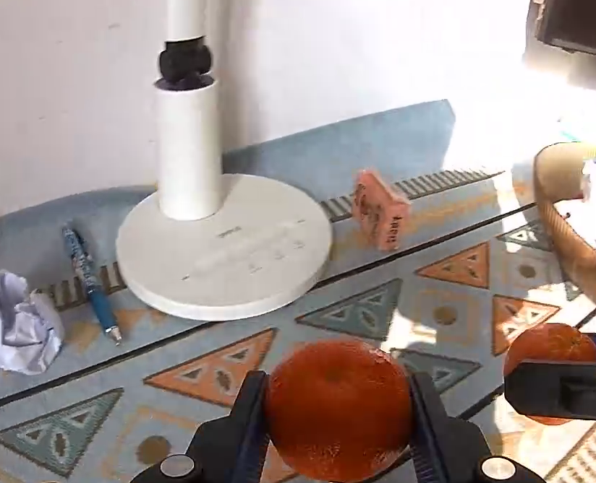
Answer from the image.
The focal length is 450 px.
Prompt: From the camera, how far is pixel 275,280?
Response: ~281 mm.

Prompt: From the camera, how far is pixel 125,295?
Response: ~283 mm.

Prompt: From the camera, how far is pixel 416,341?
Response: ~267 mm.

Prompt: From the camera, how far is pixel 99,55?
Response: ~295 mm.

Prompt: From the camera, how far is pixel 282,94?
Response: ~399 mm.

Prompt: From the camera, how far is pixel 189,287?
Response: ~271 mm.

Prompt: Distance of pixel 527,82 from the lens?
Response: ~564 mm.

